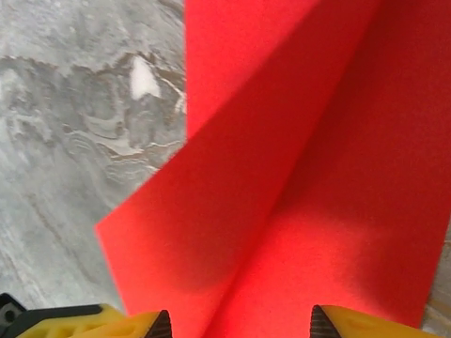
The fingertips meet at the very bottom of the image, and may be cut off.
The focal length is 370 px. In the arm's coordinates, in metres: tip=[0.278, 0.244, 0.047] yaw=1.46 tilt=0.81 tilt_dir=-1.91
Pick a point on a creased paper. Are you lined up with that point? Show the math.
Creased paper: pixel (330, 176)
Going straight down, the gripper lands at: (313, 278)
Gap right in the image ≈ 0.005 m
Gap up in the image ≈ 0.034 m
Image right, in the arm's axes = (cos(yaw), sin(yaw)) = (cos(1.46), sin(1.46)) = (0.111, 0.994)
Image up, in the arm's axes = (-sin(yaw), cos(yaw)) = (-0.994, 0.111)
Move = gap right × image right + gap up × image up = 0.005 × (0.111, 0.994) + 0.034 × (-0.994, 0.111) = (-0.033, 0.009) m
Goal = tip + move = (0.278, 0.244) + (-0.033, 0.009) = (0.245, 0.253) m
Length of the move = √((-0.033)² + 0.009²) = 0.034 m
Lined up (within 0.02 m)? 0.034 ≥ 0.02, so no
